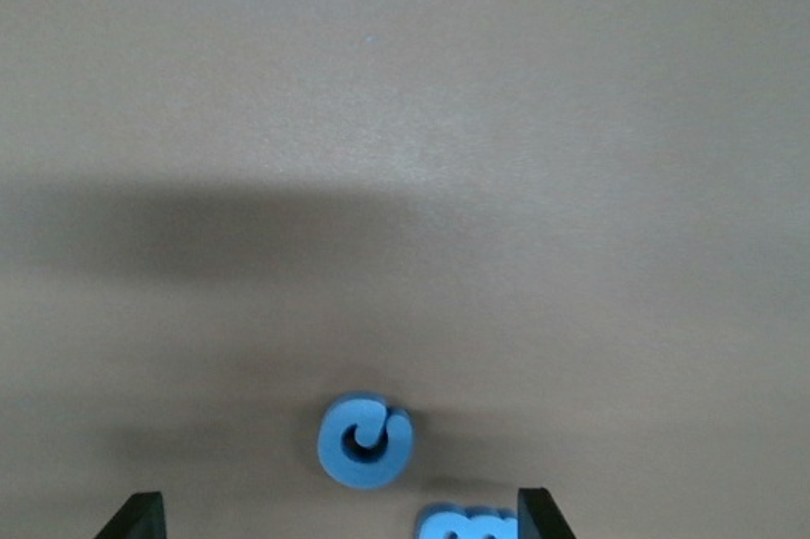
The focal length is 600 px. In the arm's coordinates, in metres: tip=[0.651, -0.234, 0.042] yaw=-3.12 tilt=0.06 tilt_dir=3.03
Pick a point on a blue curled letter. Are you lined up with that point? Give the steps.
Blue curled letter: pixel (367, 436)
Spot straight below the gripper: (341, 441)
Gap right in the image ~ 0.008 m
Gap up in the image ~ 0.002 m
Image right, in the arm's axes = (cos(yaw), sin(yaw)) = (cos(-3.12), sin(-3.12)) = (-1.000, -0.022)
Image up, in the arm's axes = (-sin(yaw), cos(yaw)) = (0.022, -1.000)
Move = gap right * image right + gap up * image up = 0.008 * (-1.000, -0.022) + 0.002 * (0.022, -1.000) = (-0.008, -0.002) m
Goal = tip + move = (0.651, -0.234) + (-0.008, -0.002) = (0.643, -0.236) m
Distance to move = sqrt((-0.008)**2 + (-0.002)**2) = 0.008 m
Lined up (within 0.02 m)? 0.008 < 0.02, so yes
